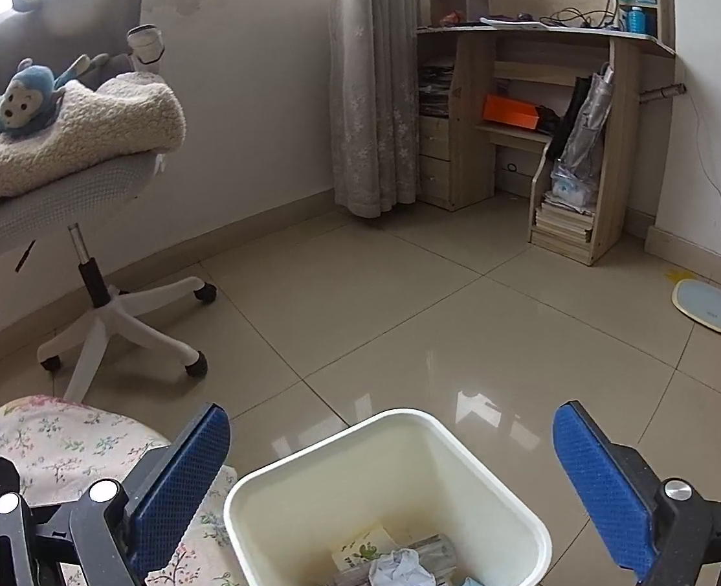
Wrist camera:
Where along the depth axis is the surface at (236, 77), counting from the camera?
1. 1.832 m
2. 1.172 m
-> 2
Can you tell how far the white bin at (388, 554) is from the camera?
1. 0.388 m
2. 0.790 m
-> 1
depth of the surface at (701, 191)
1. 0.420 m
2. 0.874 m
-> 2
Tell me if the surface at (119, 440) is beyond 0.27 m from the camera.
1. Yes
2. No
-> 1
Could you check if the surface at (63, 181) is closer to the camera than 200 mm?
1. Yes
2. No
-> 2
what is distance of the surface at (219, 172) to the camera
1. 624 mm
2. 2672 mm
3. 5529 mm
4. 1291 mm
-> 4
